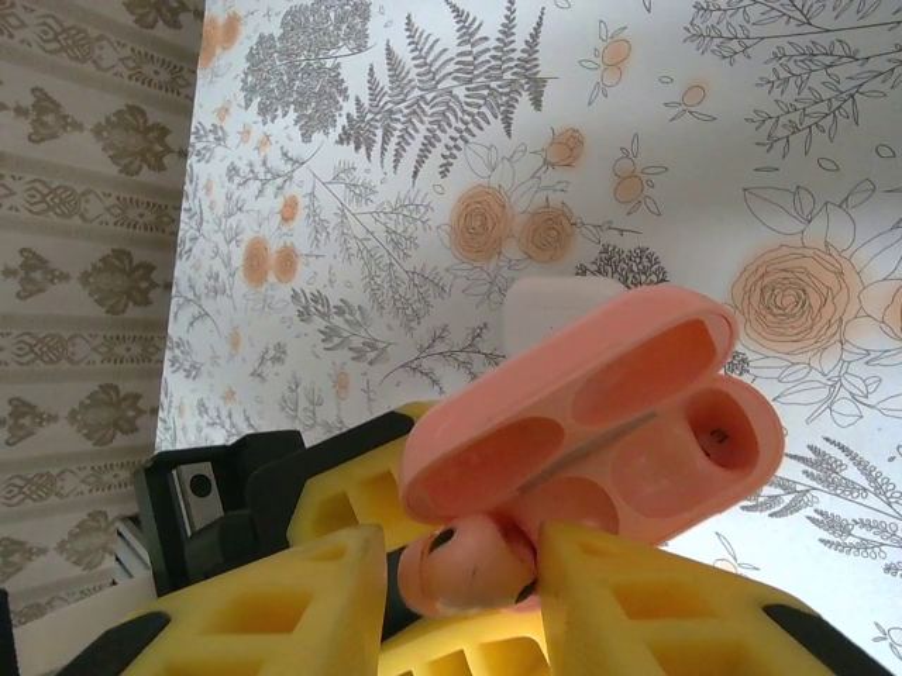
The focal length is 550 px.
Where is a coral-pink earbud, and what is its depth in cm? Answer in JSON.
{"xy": [477, 564], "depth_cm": 8.7}
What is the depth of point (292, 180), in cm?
39.5
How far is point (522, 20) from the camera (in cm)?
26.9
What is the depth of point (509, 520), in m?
0.094
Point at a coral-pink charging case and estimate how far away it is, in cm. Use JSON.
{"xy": [612, 428], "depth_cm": 9.1}
